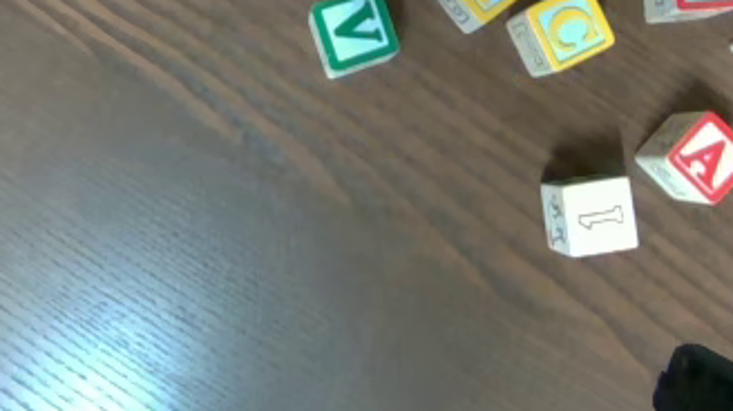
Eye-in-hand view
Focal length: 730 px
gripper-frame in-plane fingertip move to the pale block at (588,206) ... Right: 120 mm / down: 89 mm
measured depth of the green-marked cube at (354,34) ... 302 mm
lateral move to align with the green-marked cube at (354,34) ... Right: 22 mm
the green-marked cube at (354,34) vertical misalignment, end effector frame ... Down: 24 mm
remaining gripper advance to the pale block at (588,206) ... 188 mm
